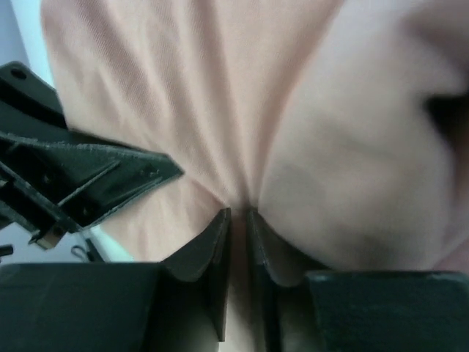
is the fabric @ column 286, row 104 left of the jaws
no

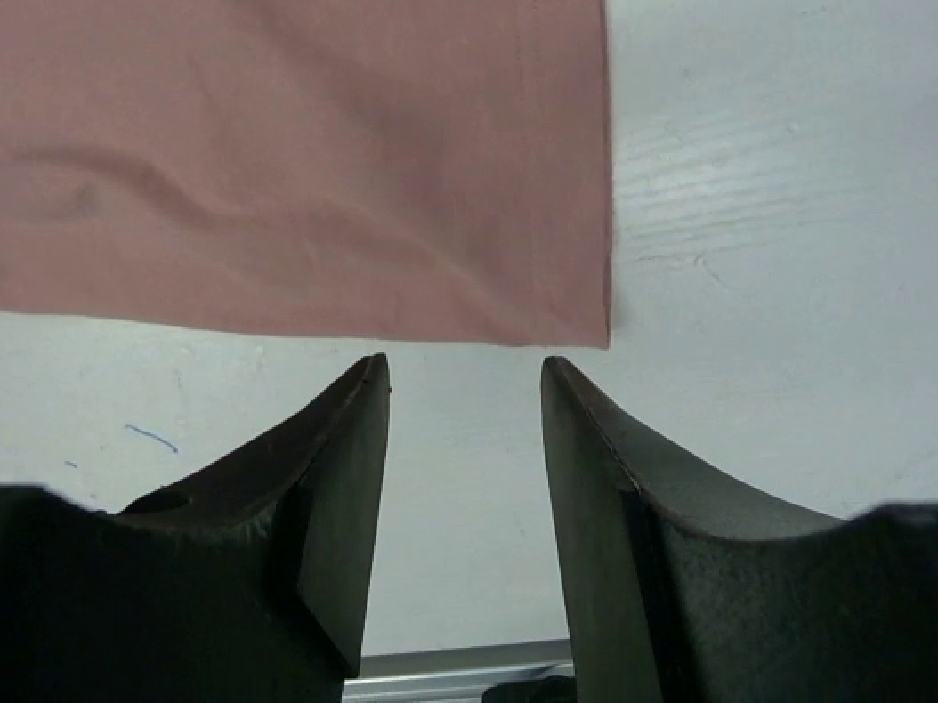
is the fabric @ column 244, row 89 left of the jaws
yes

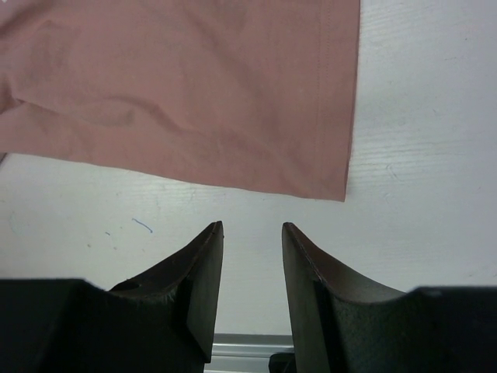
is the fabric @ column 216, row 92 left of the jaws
yes

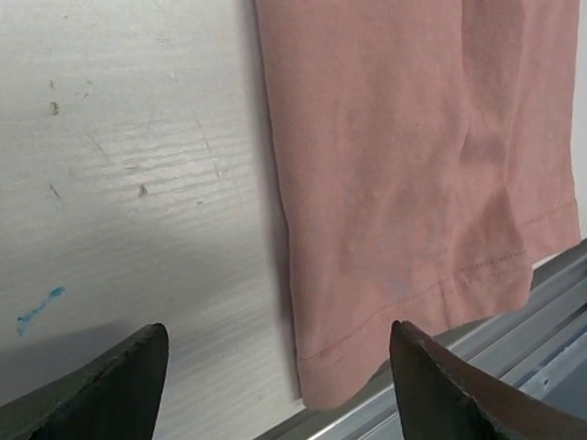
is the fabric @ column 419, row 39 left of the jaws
no

